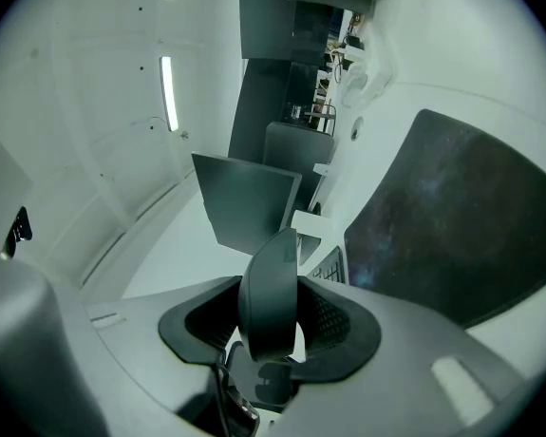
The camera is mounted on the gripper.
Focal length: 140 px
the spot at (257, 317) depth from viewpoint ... 0.068 m
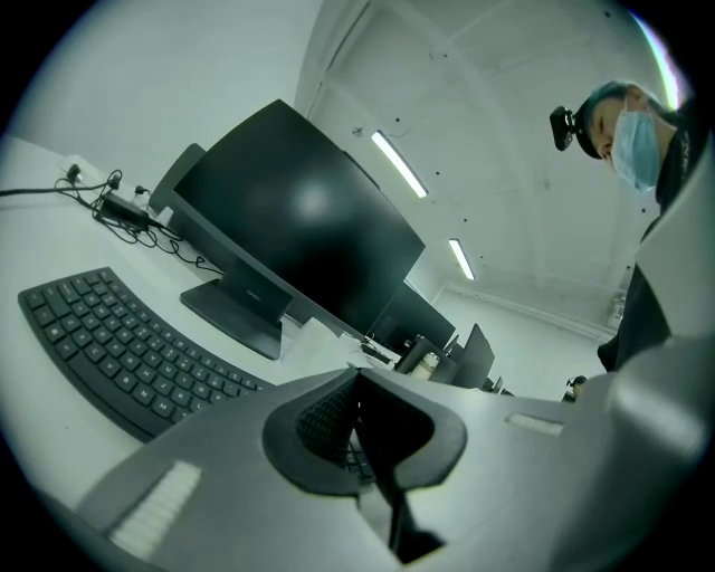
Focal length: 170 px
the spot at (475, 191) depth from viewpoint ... 2.174 m
